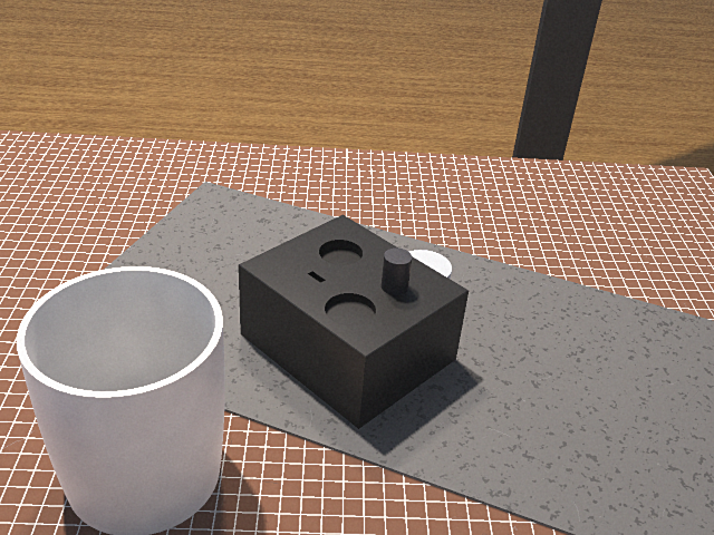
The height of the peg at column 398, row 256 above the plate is 0.9 inches.
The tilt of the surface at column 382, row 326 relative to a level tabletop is 0°.
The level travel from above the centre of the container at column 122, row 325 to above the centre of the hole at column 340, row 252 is 6.8 inches.
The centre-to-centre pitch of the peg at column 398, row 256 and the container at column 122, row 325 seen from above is 6.8 inches.
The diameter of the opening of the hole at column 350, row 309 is 1.2 inches.
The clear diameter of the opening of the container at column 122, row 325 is 3.5 inches.
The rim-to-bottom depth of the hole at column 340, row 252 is 0.3 inches.
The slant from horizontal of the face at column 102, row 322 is 89°.
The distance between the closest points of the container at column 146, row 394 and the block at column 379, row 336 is 2.5 inches.
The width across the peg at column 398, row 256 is 0.7 inches.
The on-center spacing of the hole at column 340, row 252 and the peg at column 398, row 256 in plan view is 1.9 inches.
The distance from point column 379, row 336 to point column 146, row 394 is 6.0 inches.
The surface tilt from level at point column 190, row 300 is 90°.
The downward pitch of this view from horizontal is 36°.
